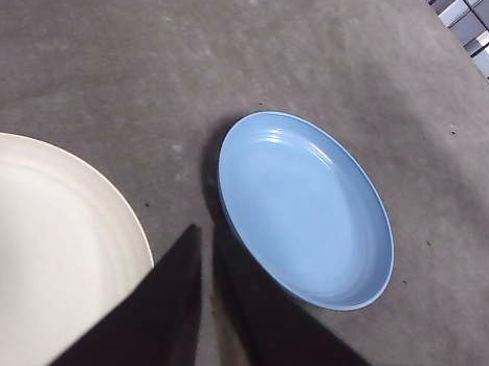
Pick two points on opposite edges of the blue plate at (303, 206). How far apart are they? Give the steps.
Real size: about 19.4 cm
Edges: (239, 122), (373, 300)
Size in the image = sqrt((373 - 239)^2 + (300 - 122)^2) = 223 px
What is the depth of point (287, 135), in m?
0.495
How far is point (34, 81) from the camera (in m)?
0.392
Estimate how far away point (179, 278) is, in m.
0.092
